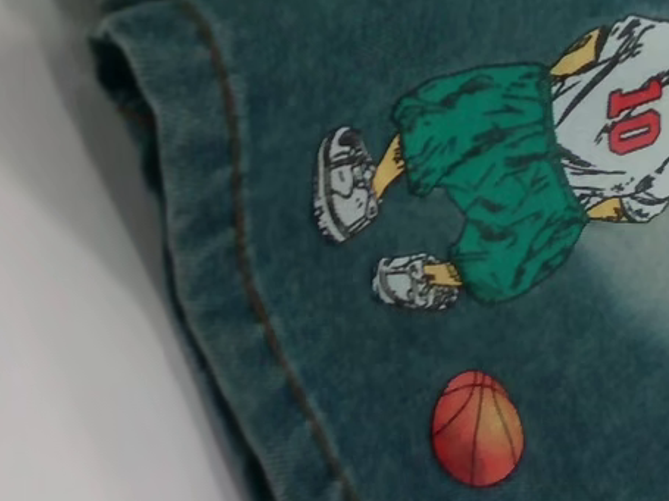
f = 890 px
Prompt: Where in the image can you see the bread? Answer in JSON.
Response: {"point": null}

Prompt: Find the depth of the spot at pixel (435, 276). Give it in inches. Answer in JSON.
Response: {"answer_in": 8.6}

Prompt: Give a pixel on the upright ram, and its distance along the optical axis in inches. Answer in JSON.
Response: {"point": null, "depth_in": null}

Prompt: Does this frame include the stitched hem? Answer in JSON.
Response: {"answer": true}

